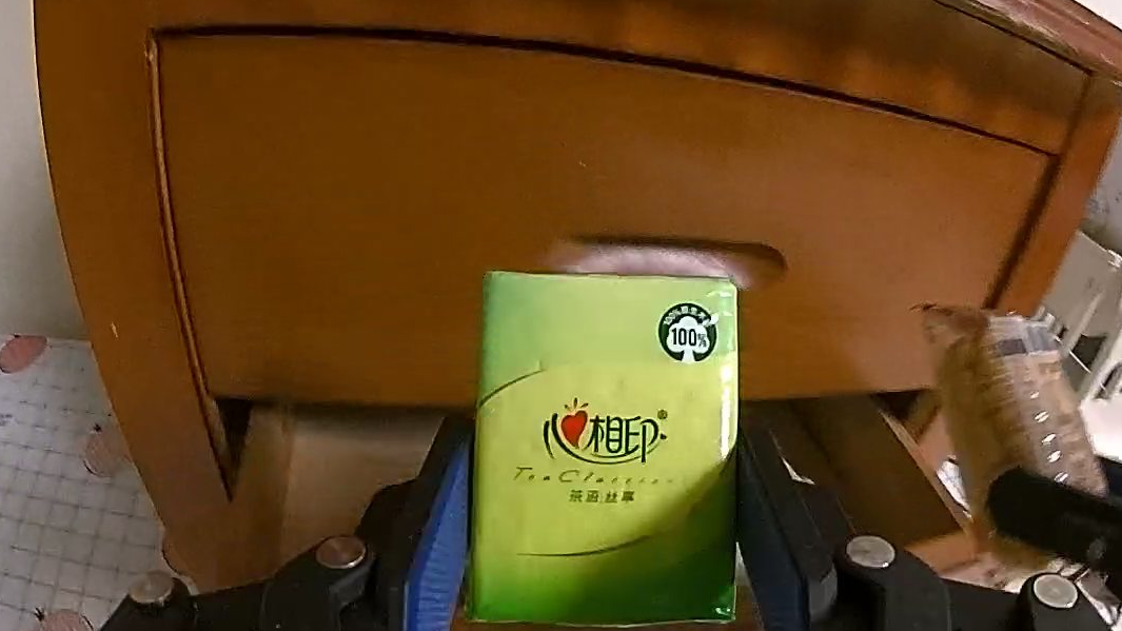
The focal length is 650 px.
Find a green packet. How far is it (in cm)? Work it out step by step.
Position in the image: (609, 389)
Endpoints: (476, 447), (729, 453)
Apparent size = sqrt((729 - 476)^2 + (453 - 447)^2) = 253 px
Actual size ≈ 4.5 cm
Depth = focal length * actual size / apparent size = 650 * 4.5 / 253 = 11.6 cm
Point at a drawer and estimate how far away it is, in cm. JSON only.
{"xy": [346, 184], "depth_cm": 20.0}
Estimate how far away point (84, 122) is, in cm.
15.8
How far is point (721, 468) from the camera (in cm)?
11.0
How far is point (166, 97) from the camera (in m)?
0.168
